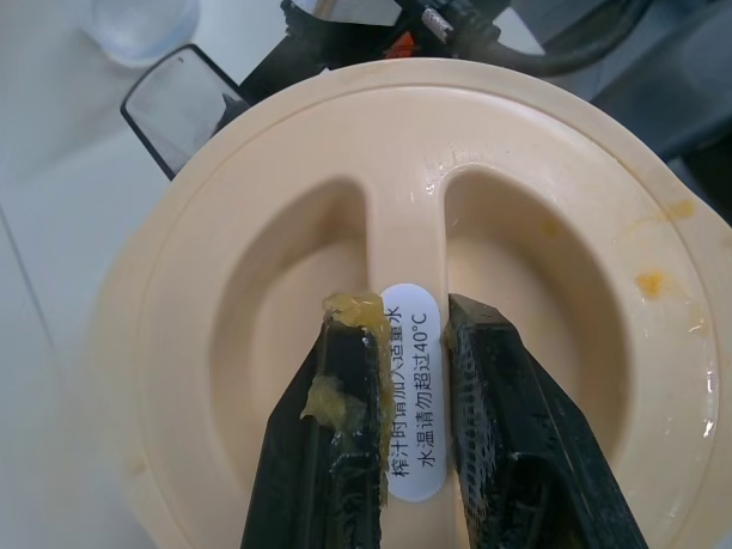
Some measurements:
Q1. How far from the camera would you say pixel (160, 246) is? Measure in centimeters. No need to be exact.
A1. 11 centimeters.

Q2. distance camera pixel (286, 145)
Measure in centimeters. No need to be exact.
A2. 11 centimeters.

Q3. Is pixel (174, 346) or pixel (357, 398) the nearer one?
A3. Pixel (357, 398).

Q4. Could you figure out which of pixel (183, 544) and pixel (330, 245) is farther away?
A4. Pixel (330, 245).

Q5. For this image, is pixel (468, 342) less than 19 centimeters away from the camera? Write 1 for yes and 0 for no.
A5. 1

